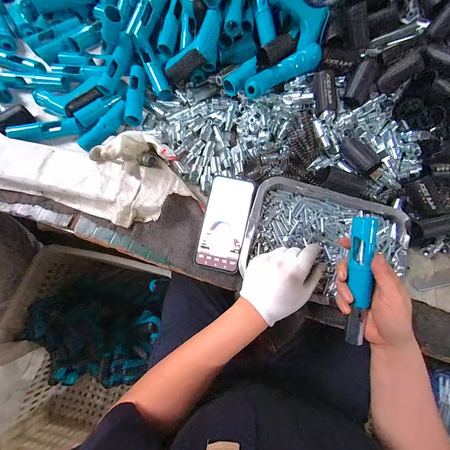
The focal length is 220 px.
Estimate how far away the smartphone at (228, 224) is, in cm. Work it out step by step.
Edges: (235, 178), (214, 269)
Physical size across the view ≈ 15.4 cm
Apparent size = sqrt((235 - 214)^2 + (269 - 178)^2) = 93 px
Depth = focal length * physical size / apparent size = 220 * 15.4 / 93 = 36.4 cm
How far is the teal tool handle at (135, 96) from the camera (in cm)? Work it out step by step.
Edges: (138, 65), (132, 126)
Physical size across the view ≈ 11.9 cm
Apparent size = sqrt((138 - 132)^2 + (126 - 65)^2) = 61 px
Depth = focal length * physical size / apparent size = 220 * 11.9 / 61 = 42.9 cm
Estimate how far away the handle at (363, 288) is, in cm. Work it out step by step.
Edges: (365, 216), (356, 345)
Physical size across the view ≈ 17.6 cm
Apparent size = sqrt((365 - 356)^2 + (345 - 216)^2) = 129 px
Depth = focal length * physical size / apparent size = 220 * 17.6 / 129 = 30.0 cm
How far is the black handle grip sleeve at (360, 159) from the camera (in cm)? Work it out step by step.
Edges: (343, 139), (375, 170)
Physical size across the view ≈ 7.4 cm
Apparent size = sqrt((375 - 343)^2 + (170 - 139)^2) = 45 px
Depth = focal length * physical size / apparent size = 220 * 7.4 / 45 = 36.2 cm
